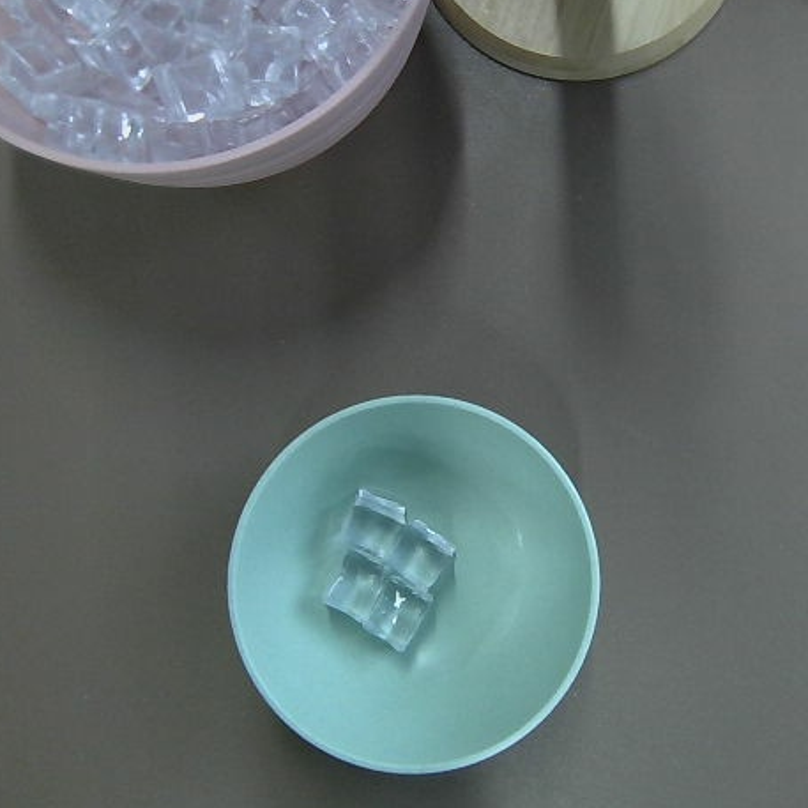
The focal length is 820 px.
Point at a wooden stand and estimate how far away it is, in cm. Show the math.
Pixel: (586, 6)
Edges: (449, 22), (708, 22)
Size in pixels = 708 - 449 = 259 px
Actual size ≈ 11.6 cm
Depth = focal length · actual size / size in pixels = 820 · 11.6 / 259 = 36.7 cm
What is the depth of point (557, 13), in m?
0.363
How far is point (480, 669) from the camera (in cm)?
33.7
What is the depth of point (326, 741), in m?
0.296
